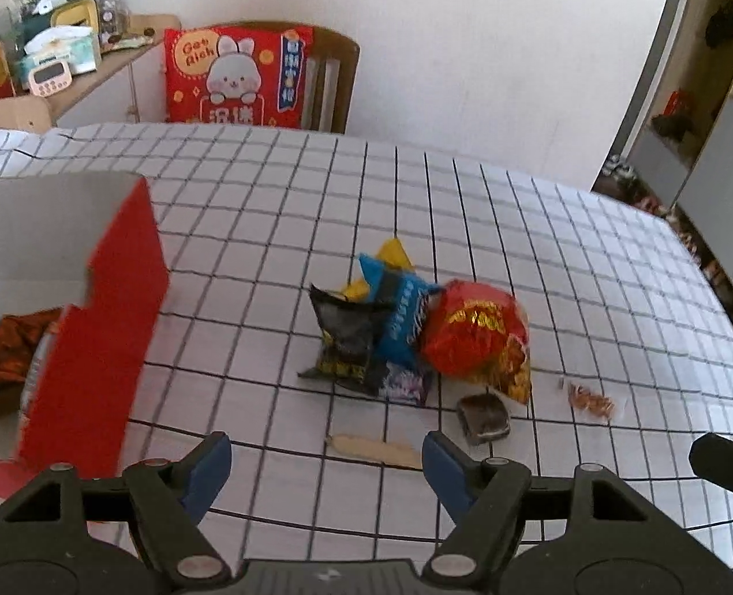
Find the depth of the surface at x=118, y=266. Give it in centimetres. 23.1cm.
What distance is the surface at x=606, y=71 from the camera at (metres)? 0.972m.
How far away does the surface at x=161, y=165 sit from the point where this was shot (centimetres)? 45.4cm.
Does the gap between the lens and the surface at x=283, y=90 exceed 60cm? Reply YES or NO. YES.
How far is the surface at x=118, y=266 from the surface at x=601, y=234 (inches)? 20.9in.
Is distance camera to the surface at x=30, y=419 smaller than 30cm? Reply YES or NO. YES.
